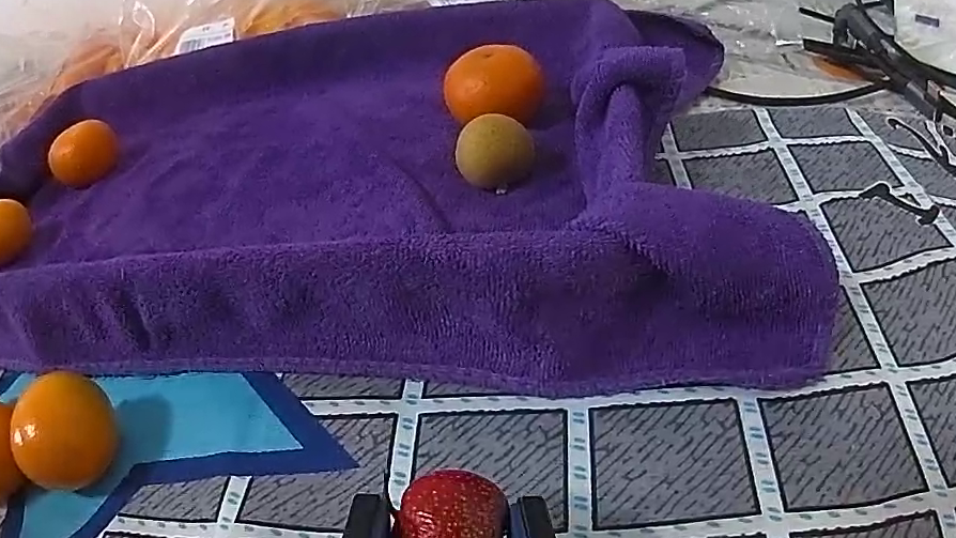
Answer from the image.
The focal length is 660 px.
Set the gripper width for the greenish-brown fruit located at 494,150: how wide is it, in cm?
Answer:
2.7 centimetres
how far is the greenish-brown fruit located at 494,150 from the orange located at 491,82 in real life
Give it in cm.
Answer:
4.6 centimetres
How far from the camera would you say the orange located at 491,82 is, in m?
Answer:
0.242 metres
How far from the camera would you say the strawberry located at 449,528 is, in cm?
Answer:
11.4 centimetres
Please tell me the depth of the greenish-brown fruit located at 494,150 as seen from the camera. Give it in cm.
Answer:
21.5 centimetres
